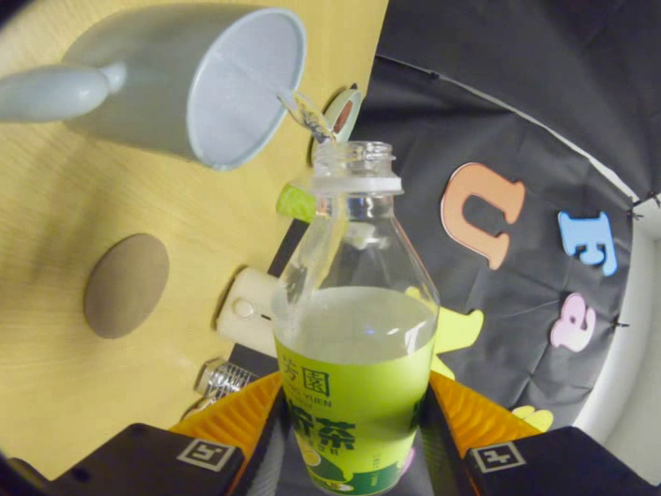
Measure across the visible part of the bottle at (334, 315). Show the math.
Physical size ≈ 5.5 cm
Opposite edges: (273, 308), (435, 328)
Apparent size = √((435 - 273)² + (328 - 308)²) = 163 px
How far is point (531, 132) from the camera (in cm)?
90.8
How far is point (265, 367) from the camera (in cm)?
69.1
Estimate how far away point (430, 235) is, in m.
0.82
